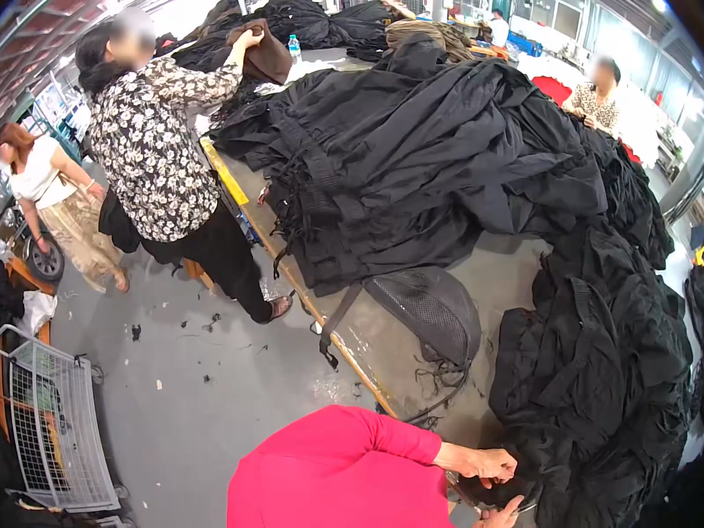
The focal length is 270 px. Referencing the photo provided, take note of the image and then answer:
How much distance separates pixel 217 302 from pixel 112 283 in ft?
3.18

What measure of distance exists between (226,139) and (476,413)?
1106 mm

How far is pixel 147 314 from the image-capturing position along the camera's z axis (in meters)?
1.35

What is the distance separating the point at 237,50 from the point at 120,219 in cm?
94.5

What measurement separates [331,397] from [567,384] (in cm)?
103.6

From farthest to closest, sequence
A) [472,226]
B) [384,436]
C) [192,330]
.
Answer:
[192,330]
[472,226]
[384,436]

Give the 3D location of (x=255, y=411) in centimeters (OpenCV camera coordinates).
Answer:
(-46.2, 72.3, 112.6)

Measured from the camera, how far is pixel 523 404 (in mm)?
396

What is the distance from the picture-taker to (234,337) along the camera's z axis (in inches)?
51.21

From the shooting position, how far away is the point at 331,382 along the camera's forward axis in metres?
1.21

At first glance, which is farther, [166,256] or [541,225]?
[166,256]

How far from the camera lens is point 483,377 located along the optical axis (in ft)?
1.57

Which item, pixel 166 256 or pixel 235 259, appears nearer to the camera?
pixel 235 259

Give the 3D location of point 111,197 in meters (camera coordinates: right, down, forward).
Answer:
(-1.121, -0.329, 0.867)

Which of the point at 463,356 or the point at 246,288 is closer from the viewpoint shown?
the point at 463,356

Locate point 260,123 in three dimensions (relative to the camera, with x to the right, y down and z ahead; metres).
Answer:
(-0.317, -0.502, 0.832)

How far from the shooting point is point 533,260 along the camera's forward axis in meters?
0.61

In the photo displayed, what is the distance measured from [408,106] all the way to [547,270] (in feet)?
1.68

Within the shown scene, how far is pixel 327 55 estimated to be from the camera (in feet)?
4.39

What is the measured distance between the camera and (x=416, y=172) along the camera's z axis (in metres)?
0.43

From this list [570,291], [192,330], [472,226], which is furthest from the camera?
[192,330]

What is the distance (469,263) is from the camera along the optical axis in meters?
0.61

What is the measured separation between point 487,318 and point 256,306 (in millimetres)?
989
